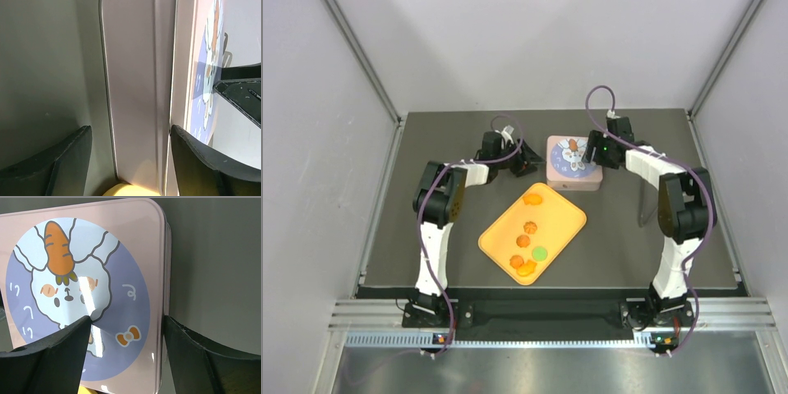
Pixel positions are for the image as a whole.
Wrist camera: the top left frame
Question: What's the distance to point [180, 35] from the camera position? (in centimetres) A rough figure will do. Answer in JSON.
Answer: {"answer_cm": 12}

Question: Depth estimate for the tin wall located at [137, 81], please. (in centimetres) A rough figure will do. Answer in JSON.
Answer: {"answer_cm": 15}

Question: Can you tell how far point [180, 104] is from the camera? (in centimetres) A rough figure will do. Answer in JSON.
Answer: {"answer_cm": 14}

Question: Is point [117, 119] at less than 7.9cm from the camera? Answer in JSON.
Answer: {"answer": false}

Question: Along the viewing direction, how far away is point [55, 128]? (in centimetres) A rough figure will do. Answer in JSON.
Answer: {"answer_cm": 13}

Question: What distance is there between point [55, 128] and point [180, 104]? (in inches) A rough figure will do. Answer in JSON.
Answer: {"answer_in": 3}

